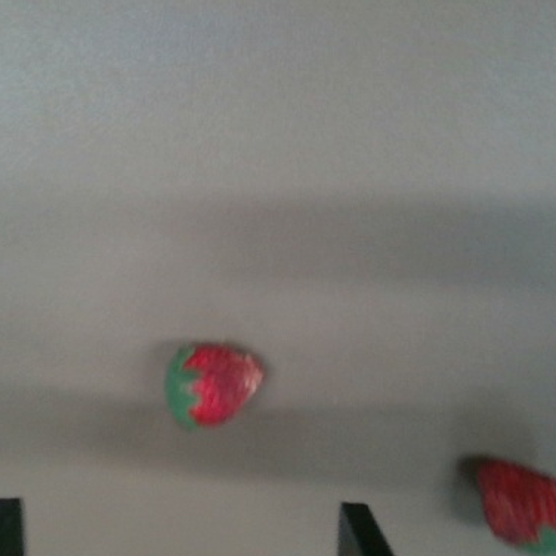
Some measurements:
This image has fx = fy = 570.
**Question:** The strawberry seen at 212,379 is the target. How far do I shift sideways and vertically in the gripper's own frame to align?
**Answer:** right by 0.7 cm, then up by 2.9 cm

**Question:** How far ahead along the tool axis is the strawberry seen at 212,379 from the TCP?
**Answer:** approximately 4.6 cm

